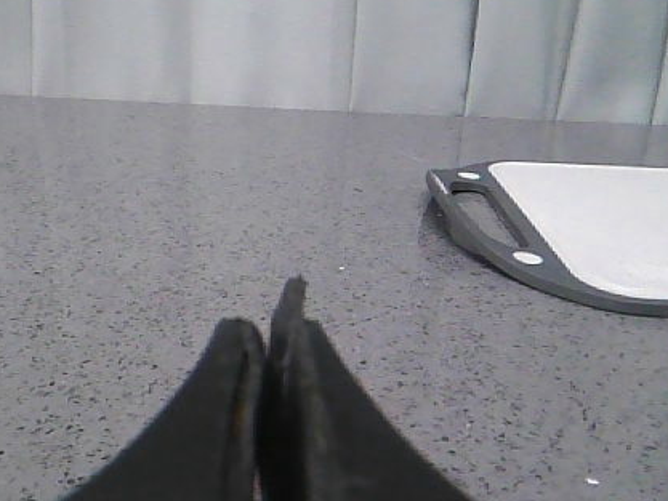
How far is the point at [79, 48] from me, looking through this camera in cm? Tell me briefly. 74.7 cm from the camera.
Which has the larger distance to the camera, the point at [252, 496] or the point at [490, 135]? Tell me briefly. Farther: the point at [490, 135]
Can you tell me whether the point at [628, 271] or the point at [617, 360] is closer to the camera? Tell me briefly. The point at [617, 360], I think.
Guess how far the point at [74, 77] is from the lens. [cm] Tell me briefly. Estimated at 75.8 cm.
